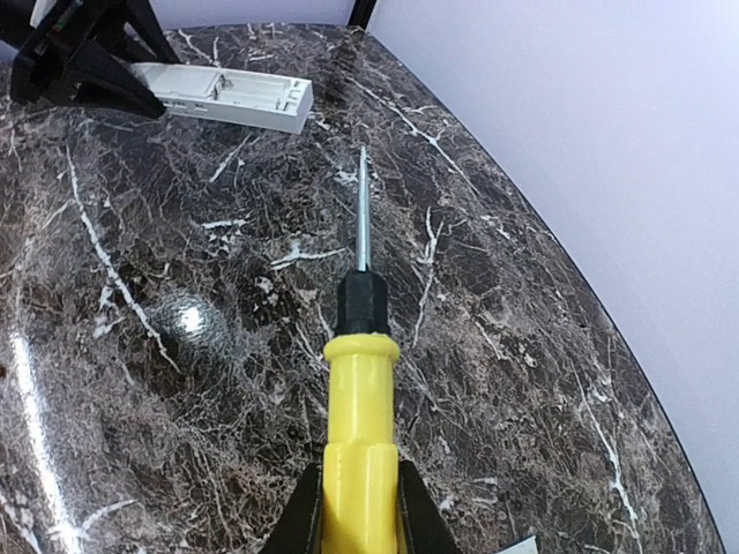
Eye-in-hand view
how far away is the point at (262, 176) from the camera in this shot Roughly 0.377 metres from the viewpoint.
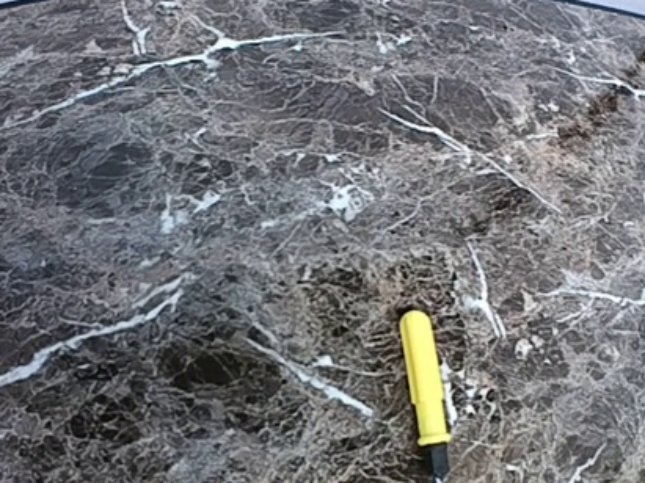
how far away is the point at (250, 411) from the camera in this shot Roughly 0.285 metres from the viewpoint.
